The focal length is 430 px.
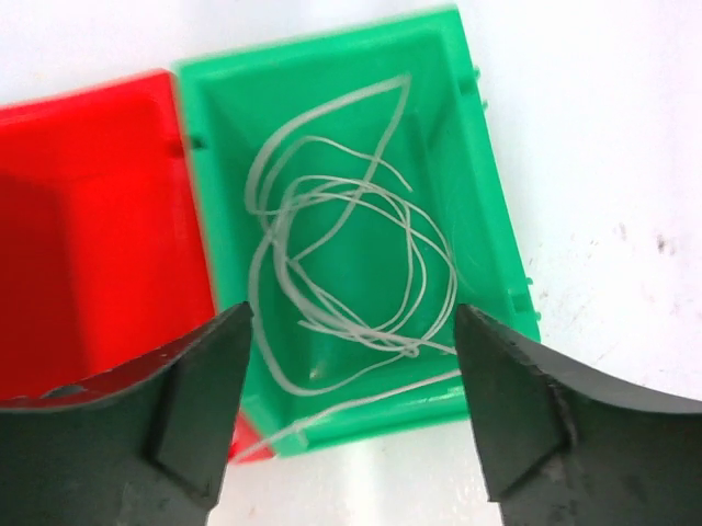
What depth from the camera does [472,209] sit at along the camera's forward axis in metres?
0.18

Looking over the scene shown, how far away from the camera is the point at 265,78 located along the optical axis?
0.18m

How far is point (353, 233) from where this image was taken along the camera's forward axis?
0.24 m

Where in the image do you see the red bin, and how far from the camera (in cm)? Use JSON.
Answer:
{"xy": [89, 219], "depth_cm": 25.0}

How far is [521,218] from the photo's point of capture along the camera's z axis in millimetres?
243

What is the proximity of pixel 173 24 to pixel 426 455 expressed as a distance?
29.8 cm

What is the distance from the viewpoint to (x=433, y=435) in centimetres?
23.8

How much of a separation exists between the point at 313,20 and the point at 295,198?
0.11m

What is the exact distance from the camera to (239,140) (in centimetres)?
20.7

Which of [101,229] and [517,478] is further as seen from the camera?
[101,229]

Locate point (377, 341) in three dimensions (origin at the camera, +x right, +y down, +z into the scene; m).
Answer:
(0.016, 0.045, 0.236)

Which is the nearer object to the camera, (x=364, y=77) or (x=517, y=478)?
(x=517, y=478)

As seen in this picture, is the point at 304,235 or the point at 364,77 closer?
the point at 364,77

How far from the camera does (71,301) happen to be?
0.805 ft

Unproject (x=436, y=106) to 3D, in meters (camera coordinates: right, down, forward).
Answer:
(0.040, -0.070, 0.195)

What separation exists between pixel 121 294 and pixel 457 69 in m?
0.22

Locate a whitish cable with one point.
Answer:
(282, 243)

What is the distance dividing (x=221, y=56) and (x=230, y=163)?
0.04m

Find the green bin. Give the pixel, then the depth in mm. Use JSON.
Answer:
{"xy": [472, 197], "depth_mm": 177}

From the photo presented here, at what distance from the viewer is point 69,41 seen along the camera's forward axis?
267mm
